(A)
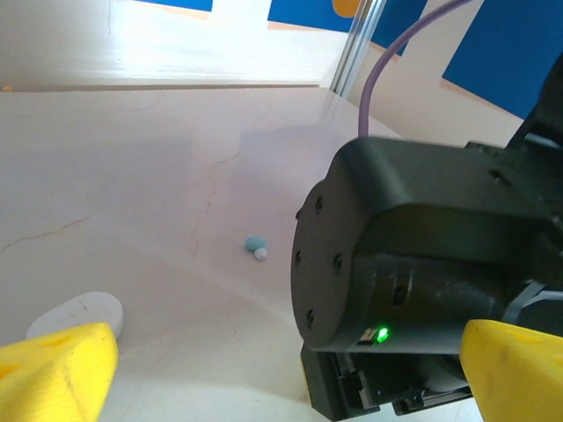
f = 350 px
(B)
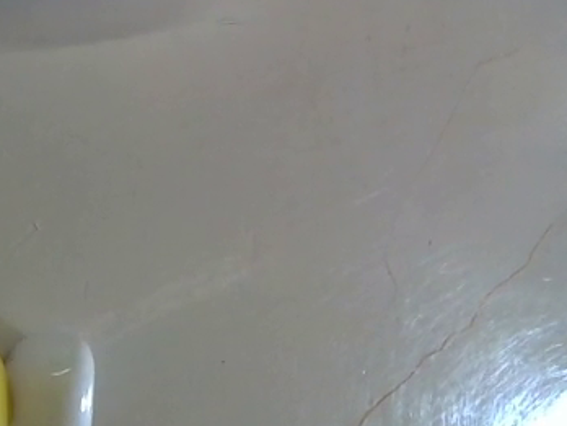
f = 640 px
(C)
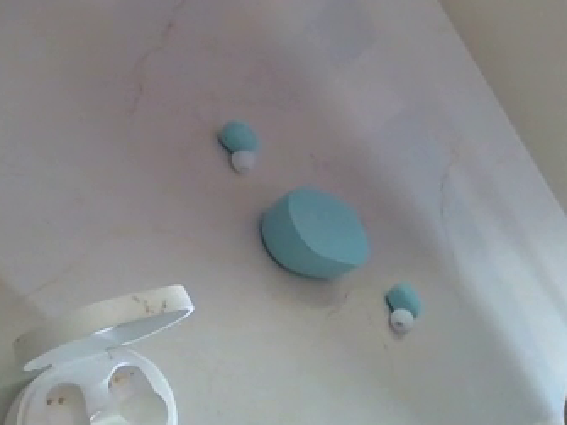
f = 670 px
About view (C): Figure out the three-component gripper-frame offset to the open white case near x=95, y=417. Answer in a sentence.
I'd say 4.1 cm left, 9.3 cm down and 7.8 cm forward.
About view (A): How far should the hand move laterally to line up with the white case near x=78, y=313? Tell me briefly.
14.1 cm left, roughly.
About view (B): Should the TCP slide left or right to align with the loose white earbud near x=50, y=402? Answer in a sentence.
I'm going with left.
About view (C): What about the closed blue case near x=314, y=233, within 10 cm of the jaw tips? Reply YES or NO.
NO
